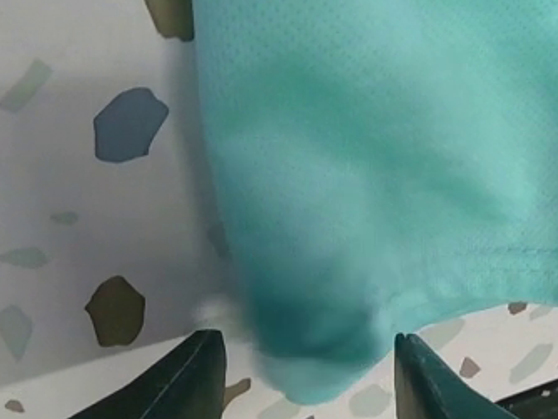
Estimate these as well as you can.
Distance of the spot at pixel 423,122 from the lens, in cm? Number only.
13.3
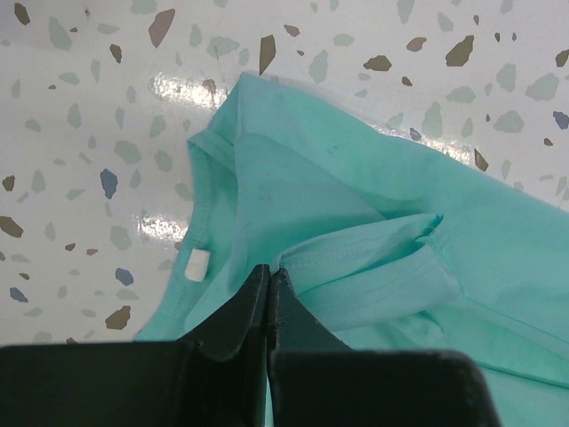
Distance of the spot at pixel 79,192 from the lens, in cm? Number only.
25.7
